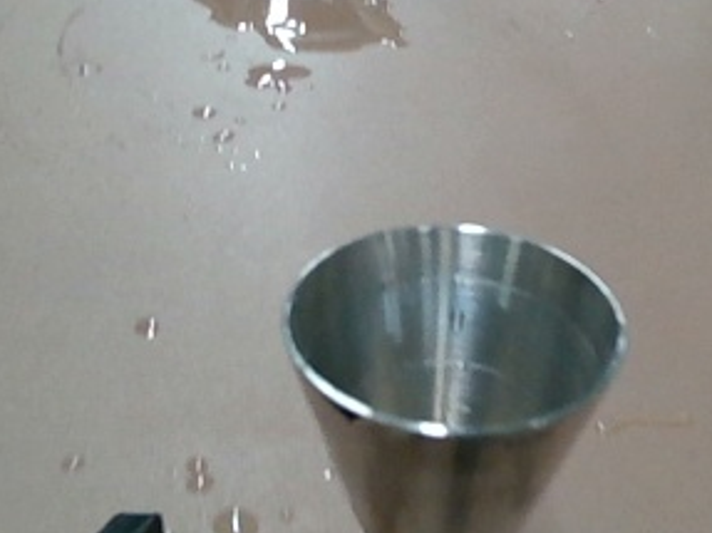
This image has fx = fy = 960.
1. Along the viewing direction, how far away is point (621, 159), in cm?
About 43.0 centimeters
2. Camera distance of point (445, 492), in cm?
About 12.7 centimeters
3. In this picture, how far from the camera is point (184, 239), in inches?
About 14.7 inches
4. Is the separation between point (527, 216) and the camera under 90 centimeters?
Yes
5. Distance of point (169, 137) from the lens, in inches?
About 17.4 inches
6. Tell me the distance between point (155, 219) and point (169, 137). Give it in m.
About 0.070 meters
